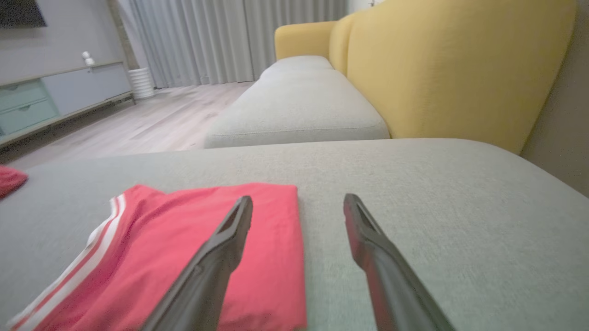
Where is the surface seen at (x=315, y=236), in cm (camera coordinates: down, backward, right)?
(5.4, -23.3, 2.2)

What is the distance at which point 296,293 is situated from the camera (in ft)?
0.547

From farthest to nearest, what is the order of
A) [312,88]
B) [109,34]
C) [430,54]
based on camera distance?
[109,34], [312,88], [430,54]

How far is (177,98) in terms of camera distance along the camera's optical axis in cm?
297.6

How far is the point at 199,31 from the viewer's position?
10.740 ft

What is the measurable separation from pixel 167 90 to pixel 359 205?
14.190 ft

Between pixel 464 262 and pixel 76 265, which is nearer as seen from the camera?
pixel 76 265

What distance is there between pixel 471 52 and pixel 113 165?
756 mm

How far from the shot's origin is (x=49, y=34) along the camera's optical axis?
200.2 cm

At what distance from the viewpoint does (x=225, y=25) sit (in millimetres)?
3238

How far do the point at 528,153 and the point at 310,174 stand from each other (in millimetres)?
644

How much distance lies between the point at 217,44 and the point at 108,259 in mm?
3979

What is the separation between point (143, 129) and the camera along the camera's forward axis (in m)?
1.907

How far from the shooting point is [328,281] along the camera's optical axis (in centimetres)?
19.4

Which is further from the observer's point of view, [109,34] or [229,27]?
[229,27]

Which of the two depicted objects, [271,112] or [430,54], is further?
[271,112]

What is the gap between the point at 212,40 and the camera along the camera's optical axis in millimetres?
3330

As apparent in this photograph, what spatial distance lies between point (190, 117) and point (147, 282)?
7.272 ft

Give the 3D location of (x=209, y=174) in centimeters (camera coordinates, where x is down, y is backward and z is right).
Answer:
(-1.5, -35.4, -13.2)

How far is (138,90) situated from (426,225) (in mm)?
3766

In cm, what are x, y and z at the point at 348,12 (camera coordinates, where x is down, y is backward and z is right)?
(-230.4, -298.0, 72.9)

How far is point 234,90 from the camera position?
3.067m

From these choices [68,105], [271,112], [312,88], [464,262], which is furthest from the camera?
[68,105]
